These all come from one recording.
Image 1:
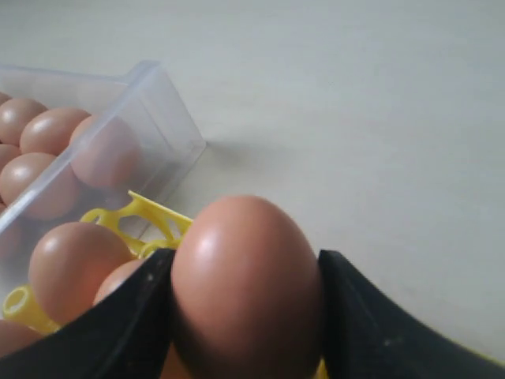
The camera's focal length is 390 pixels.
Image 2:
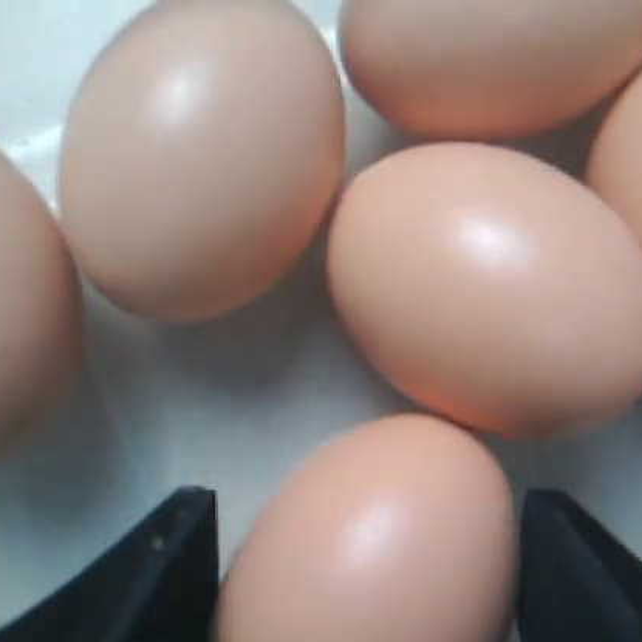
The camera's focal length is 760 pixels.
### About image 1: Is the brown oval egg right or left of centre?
left

